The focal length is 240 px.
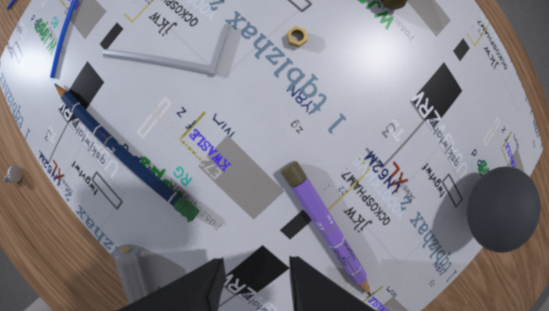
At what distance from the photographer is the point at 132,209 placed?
0.129 meters

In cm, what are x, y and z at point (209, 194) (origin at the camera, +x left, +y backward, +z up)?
(3.6, -12.8, -2.1)

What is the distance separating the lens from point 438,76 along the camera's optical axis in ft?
0.400

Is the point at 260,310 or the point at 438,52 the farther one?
the point at 260,310

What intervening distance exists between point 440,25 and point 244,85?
134 millimetres

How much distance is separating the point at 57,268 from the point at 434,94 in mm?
322

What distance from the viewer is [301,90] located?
12.2 cm

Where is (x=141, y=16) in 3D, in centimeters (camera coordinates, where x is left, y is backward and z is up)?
(7.8, -11.3, 8.3)

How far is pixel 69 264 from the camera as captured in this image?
0.135 m

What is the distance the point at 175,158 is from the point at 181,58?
0.180 feet

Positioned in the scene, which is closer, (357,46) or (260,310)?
(357,46)

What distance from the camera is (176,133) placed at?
123 millimetres

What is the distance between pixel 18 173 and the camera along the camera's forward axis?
119 millimetres

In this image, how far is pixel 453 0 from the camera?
4.49 inches

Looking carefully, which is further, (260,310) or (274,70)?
(260,310)

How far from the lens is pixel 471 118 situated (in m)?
0.126
